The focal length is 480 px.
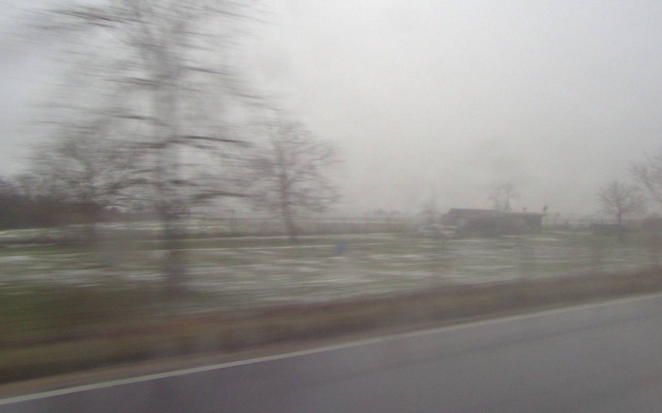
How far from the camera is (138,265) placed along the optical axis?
8.40 metres

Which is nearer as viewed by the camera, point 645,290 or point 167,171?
point 645,290

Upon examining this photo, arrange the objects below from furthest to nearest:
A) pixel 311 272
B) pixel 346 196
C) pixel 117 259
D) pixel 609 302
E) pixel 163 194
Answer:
pixel 311 272 → pixel 163 194 → pixel 346 196 → pixel 609 302 → pixel 117 259

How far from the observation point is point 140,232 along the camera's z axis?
8.63 meters

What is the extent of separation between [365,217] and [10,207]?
49964 mm

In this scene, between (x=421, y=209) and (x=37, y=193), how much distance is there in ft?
153

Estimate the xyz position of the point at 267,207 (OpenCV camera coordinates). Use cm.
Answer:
(-175, 2, 1305)

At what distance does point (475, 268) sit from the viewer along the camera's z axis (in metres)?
20.8

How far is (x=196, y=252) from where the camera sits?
27.4 metres

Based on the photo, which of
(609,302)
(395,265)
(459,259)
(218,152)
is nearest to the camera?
(609,302)

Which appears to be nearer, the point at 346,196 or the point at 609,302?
the point at 609,302

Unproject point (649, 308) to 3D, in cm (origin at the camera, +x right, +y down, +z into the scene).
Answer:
(513, 159, 825)

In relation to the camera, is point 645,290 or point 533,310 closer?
point 533,310

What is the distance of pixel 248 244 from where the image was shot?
32.7m

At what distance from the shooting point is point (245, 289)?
14.5 m

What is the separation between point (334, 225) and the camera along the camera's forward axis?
5710 cm

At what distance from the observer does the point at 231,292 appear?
1414 centimetres

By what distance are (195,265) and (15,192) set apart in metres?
10.6

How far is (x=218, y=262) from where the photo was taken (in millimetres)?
22438

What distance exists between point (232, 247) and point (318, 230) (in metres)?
24.7

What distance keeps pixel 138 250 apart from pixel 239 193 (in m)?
5.05

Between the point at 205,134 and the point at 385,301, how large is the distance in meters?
7.42

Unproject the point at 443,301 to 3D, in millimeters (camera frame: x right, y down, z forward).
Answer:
(2374, 1954, 10611)
